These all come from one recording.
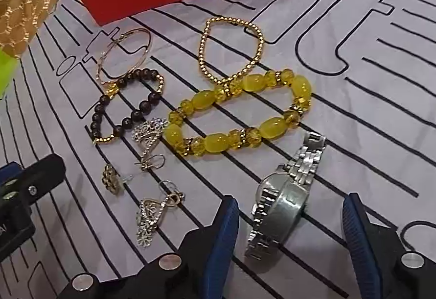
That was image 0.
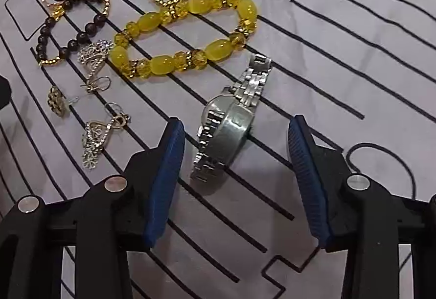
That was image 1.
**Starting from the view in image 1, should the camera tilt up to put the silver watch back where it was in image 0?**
yes

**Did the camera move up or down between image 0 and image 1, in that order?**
down

